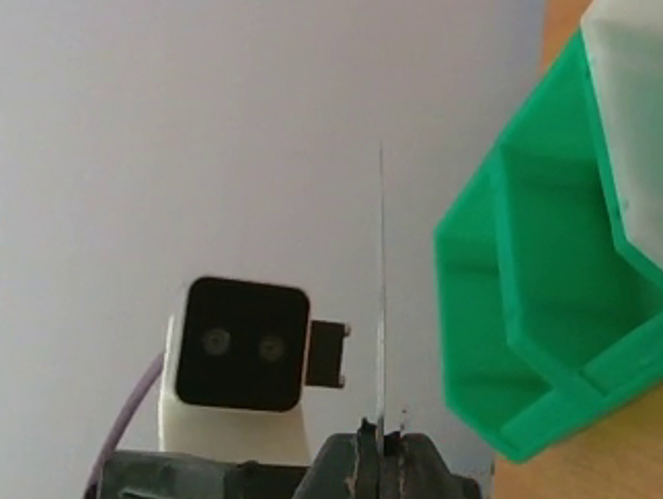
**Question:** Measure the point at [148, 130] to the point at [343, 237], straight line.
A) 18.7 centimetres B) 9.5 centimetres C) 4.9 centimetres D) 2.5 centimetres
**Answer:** A)

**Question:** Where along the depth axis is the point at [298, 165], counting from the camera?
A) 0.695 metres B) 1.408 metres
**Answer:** A)

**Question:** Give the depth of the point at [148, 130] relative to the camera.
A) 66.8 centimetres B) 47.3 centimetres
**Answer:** A)

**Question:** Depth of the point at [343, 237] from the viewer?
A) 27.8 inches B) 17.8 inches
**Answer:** A)

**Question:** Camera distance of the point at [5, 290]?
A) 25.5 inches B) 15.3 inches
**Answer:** A)

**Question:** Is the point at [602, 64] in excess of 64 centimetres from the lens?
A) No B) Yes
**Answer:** A)

